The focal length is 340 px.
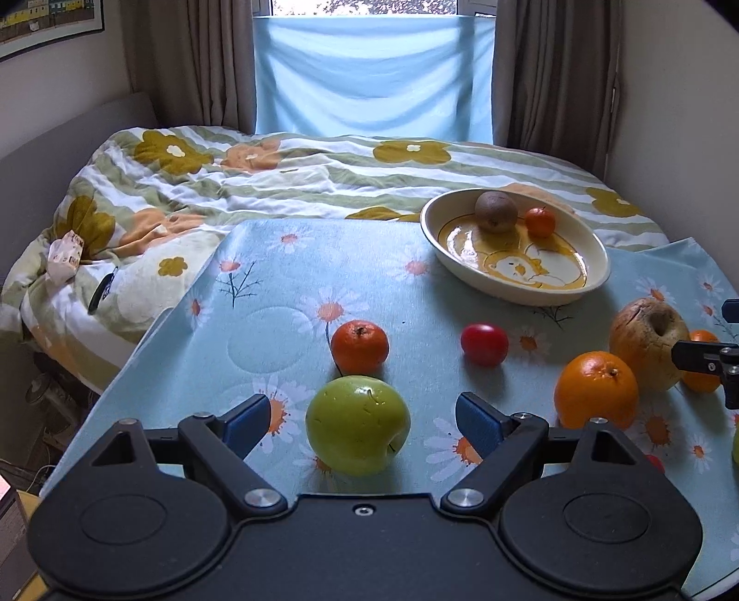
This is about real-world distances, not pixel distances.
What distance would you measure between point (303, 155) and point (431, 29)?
0.87 m

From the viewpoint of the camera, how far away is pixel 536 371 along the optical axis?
228 mm

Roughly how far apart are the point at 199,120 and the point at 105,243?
0.91 metres

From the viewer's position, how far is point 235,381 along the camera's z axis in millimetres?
232

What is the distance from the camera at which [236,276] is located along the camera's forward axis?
0.32 meters

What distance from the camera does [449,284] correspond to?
0.987ft

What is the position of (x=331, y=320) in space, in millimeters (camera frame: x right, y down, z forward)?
(-26, 0, 274)

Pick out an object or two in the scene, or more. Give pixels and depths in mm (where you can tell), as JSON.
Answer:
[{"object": "green apple", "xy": [358, 426], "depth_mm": 148}, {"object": "flowered quilt", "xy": [231, 185], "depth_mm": 944}, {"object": "blue sheet", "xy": [370, 74], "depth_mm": 1265}, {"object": "tangerine", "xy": [360, 348], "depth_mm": 220}, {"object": "crumpled packet", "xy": [65, 254]}, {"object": "blue daisy cloth", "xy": [277, 333], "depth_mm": 265}]

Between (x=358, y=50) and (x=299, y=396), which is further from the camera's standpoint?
(x=358, y=50)

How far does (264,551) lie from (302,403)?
173 millimetres

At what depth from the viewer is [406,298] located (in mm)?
288

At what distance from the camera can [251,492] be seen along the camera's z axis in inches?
2.47

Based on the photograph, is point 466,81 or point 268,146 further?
point 466,81

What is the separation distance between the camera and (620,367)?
168 millimetres

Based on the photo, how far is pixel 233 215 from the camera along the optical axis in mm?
840

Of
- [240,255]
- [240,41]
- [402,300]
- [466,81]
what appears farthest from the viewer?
[466,81]

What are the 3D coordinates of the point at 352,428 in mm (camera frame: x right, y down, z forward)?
(-5, 48, 148)

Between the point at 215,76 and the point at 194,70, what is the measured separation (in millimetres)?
116
